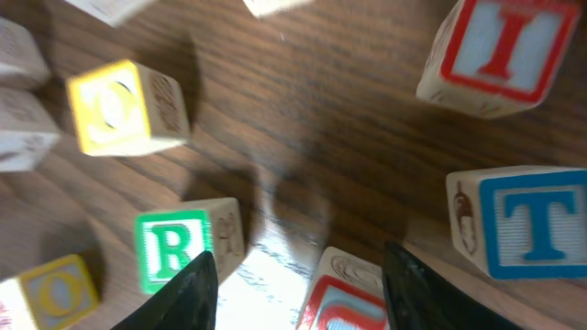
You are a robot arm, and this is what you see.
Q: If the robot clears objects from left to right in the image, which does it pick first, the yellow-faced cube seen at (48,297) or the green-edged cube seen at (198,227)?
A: The yellow-faced cube
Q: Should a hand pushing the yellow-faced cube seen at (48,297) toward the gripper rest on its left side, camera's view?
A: Yes
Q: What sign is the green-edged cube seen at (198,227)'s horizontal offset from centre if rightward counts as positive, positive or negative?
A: Negative
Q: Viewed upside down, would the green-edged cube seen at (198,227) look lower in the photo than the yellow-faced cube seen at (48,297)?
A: Yes
